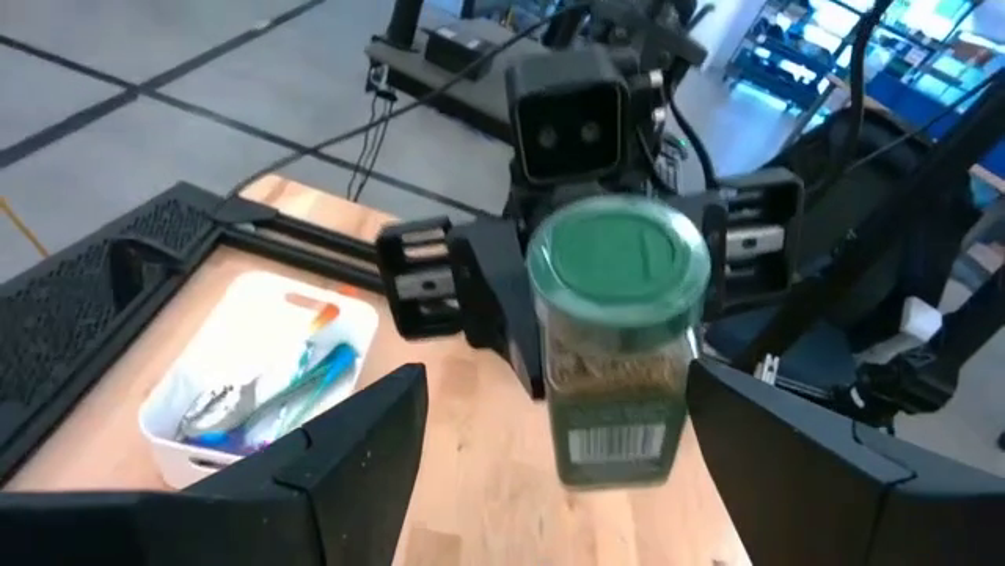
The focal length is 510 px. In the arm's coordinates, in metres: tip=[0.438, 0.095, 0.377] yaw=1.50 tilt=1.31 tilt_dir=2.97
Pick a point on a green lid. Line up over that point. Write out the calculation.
Green lid: pixel (617, 257)
Spot straight below the gripper: below the picture
Error right in the picture ≈ 0.013 m
Error up in the picture ≈ 0.030 m
Picture right, in the arm's axes = (cos(yaw), sin(yaw)) = (cos(1.50), sin(1.50)) = (0.071, 0.997)
Picture up, in the arm's axes = (-sin(yaw), cos(yaw)) = (-0.997, 0.071)
Move = error right × picture right + error up × picture up = 0.013 × (0.071, 0.997) + 0.030 × (-0.997, 0.071) = (-0.029, 0.015) m
Goal = tip + move = (0.438, 0.095) + (-0.029, 0.015) = (0.409, 0.110) m
Length of the move = √((-0.029)² + 0.015²) = 0.033 m
Lined up before the move (within 0.02 m)? 0.033 ≥ 0.02, so no
